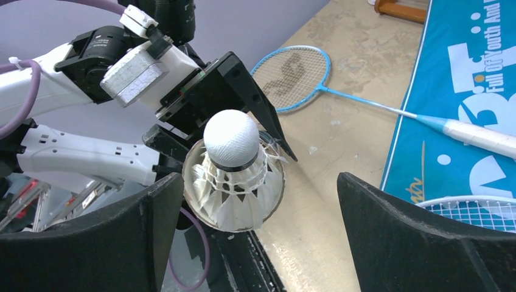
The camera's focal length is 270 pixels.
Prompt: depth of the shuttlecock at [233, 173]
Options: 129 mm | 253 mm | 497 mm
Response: 129 mm

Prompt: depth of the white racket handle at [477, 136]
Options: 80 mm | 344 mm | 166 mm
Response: 344 mm

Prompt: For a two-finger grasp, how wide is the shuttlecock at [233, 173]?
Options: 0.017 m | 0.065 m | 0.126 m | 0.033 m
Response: 0.065 m

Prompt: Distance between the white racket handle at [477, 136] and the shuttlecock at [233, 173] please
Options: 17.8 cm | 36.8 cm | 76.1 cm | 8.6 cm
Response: 36.8 cm

